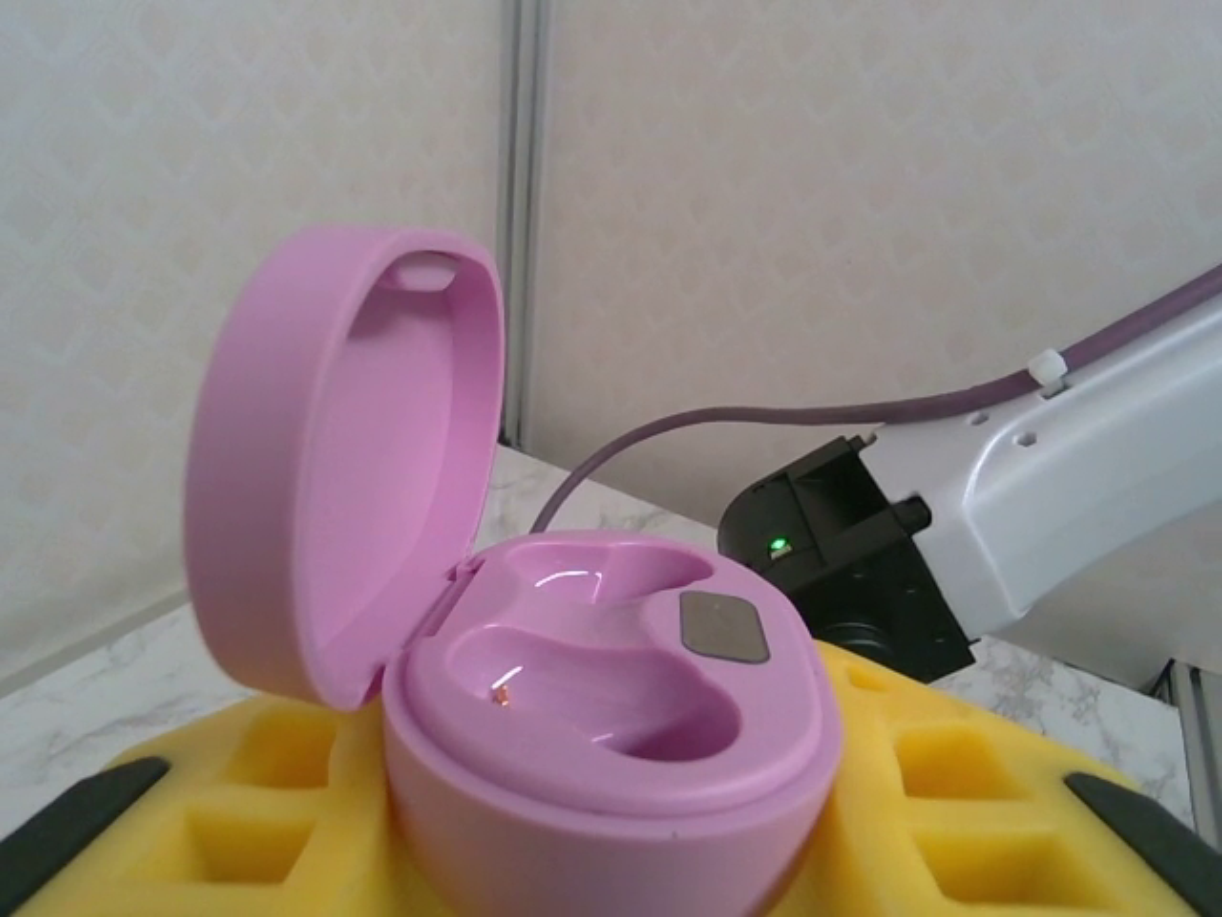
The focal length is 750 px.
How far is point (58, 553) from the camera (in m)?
0.53
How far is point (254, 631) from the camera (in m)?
0.05
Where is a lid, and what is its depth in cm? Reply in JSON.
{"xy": [350, 409], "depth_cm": 7.2}
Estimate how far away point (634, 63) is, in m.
0.72
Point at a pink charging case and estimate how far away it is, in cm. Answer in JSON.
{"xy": [613, 721], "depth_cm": 6.7}
